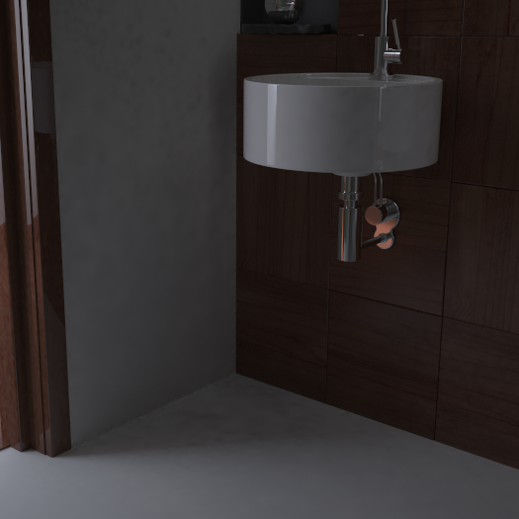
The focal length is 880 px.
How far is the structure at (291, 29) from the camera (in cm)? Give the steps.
Opposite edges: (240, 28), (331, 28)
Real span ≈ 22.6 cm
Span in pixels = 331 - 240 = 91 px
Depth = focal length * real span / span in pixels = 880 * 22.6 / 91 = 218.5 cm
